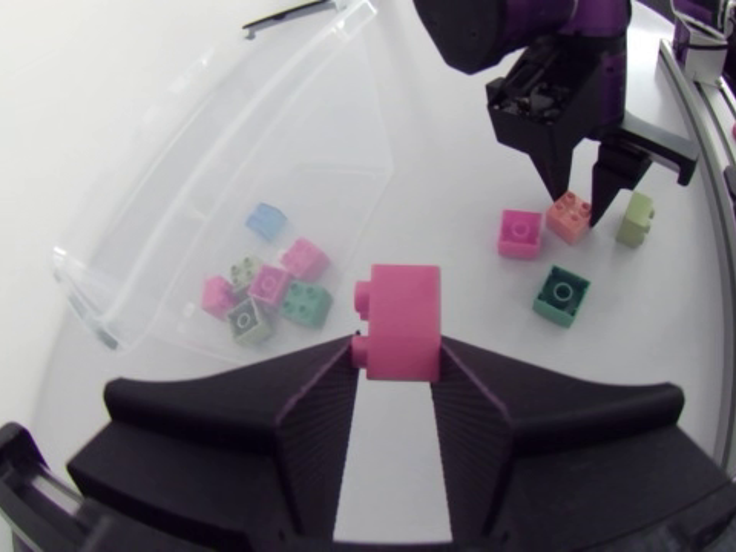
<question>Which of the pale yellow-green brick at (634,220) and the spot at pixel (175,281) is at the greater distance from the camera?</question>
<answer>The pale yellow-green brick at (634,220)</answer>
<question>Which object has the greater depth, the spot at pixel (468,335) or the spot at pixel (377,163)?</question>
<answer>The spot at pixel (377,163)</answer>
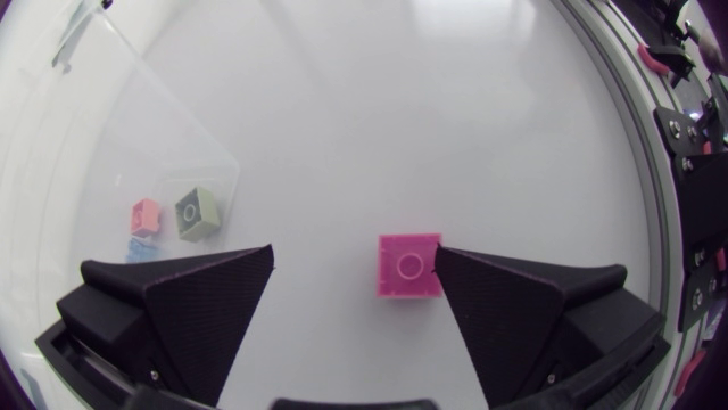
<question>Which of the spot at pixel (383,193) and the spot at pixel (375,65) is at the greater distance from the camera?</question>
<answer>The spot at pixel (375,65)</answer>
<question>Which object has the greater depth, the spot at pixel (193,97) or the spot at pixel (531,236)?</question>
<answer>The spot at pixel (193,97)</answer>
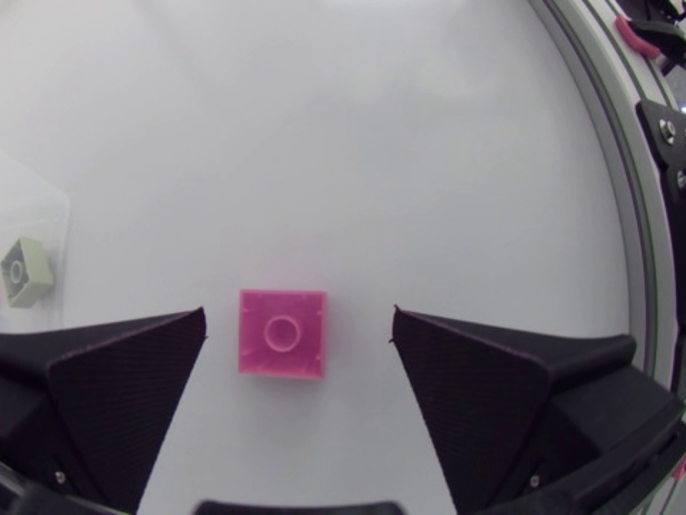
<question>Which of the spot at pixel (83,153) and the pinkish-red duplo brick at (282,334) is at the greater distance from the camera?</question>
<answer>The spot at pixel (83,153)</answer>
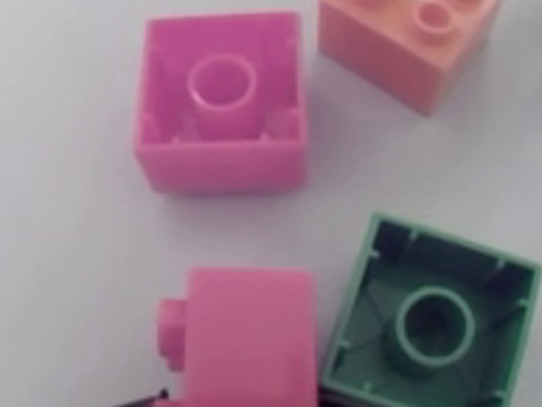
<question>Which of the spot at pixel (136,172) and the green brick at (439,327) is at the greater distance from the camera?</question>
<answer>The spot at pixel (136,172)</answer>
